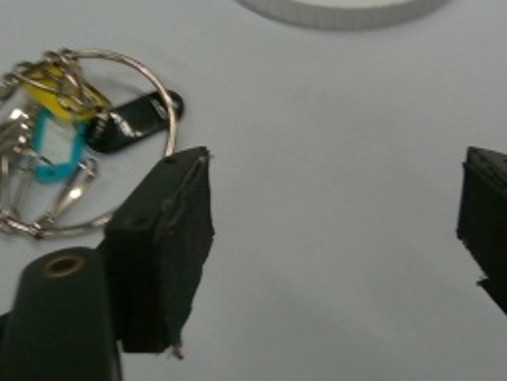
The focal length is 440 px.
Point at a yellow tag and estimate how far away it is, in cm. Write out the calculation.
Location: (69, 107)
Opposite edges: (33, 68), (92, 115)
Span in pixels = √((92 − 33)² + (115 − 68)²) = 75 px
Real span ≈ 3.5 cm
Distance from the camera = focal length × real span / span in pixels = 440 × 3.5 / 75 = 20.5 cm
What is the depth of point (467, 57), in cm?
23.4
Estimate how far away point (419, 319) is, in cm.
16.3
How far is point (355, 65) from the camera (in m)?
0.230
